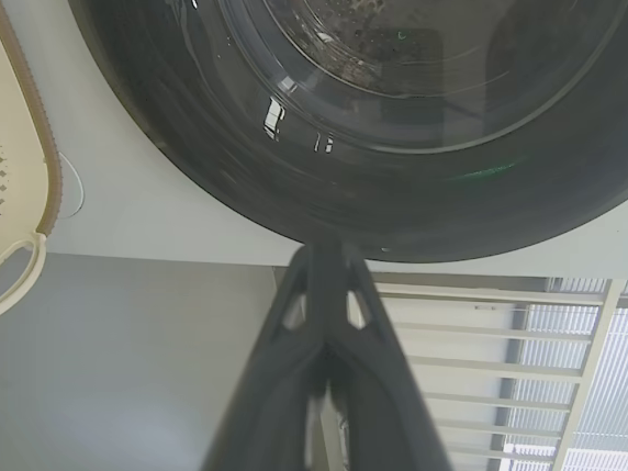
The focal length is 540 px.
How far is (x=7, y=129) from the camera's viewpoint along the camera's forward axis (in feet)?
1.510

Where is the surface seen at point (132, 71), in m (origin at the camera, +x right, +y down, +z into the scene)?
(-0.131, -0.118, 0.381)

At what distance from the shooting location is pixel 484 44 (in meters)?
0.379

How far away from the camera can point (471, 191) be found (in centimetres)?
41.6

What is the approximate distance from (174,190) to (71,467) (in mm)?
459

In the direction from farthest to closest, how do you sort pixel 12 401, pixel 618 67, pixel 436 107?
pixel 12 401 > pixel 436 107 > pixel 618 67

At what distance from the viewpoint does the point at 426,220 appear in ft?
1.422

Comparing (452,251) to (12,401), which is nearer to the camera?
(452,251)

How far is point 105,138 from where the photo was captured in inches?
18.91

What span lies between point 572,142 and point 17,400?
2.083ft

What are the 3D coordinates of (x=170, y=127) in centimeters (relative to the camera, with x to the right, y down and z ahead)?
(-10.8, -8.1, 40.7)

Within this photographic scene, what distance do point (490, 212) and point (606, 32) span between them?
15.6 centimetres

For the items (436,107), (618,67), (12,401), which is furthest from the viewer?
(12,401)

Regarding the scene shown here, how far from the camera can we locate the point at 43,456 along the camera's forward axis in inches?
27.26

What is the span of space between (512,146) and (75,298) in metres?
0.589

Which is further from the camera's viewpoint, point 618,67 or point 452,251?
point 452,251

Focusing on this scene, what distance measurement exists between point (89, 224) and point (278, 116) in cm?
25.4

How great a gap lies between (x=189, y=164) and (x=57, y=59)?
0.474 feet

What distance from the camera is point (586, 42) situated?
341 millimetres

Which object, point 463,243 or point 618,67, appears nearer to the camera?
point 618,67

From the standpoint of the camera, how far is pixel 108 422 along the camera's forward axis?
828 mm

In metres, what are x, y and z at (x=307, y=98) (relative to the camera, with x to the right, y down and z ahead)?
(-0.004, -0.111, 0.428)

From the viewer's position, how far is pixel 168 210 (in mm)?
523
